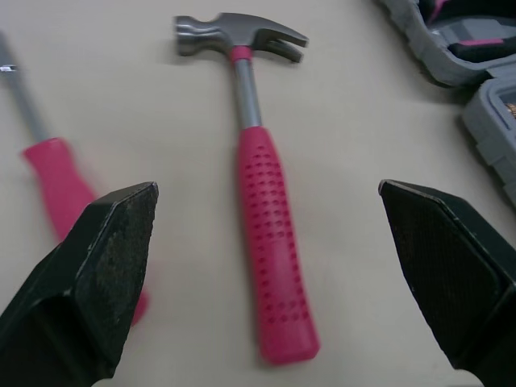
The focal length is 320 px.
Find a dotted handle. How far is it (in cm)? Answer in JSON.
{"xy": [289, 340], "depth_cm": 11.9}
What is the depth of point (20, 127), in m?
0.159
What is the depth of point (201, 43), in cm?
18.7
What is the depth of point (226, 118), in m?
0.172
